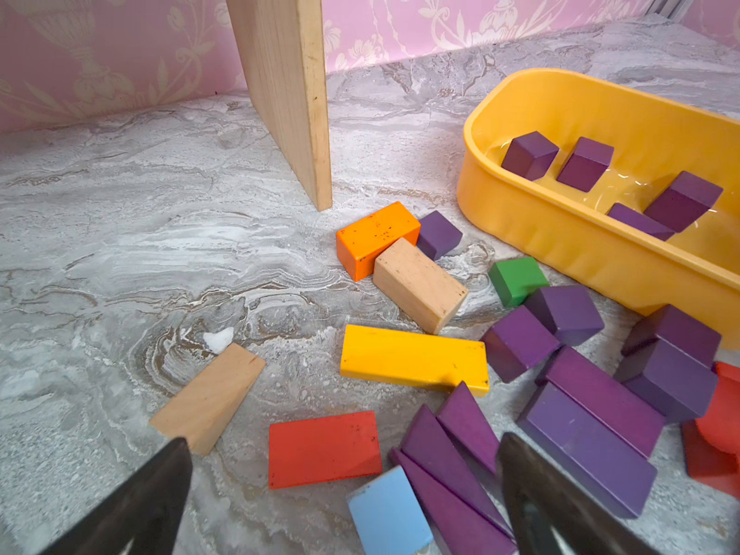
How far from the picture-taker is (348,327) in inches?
8.17

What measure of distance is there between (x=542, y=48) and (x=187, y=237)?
1.732ft

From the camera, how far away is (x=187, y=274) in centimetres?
23.8

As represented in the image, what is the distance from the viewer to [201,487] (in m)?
0.168

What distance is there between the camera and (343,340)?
0.202 meters

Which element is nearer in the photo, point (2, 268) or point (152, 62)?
point (2, 268)

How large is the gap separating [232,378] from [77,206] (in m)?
0.236

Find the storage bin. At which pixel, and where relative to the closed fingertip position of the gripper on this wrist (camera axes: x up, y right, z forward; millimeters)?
[529, 250], offset (68, 130, 156)

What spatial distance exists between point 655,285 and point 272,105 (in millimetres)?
318

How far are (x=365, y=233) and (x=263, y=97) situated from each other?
187 mm

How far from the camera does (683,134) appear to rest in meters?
0.275

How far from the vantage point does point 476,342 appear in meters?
0.208

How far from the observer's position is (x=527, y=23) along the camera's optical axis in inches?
19.93

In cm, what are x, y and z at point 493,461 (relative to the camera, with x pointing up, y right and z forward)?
(-8.4, 6.0, 16.0)

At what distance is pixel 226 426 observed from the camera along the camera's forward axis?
18.5 cm

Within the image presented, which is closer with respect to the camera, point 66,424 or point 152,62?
point 66,424

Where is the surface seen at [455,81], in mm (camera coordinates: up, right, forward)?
(237, 108, 407)

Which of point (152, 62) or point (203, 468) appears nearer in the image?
point (203, 468)
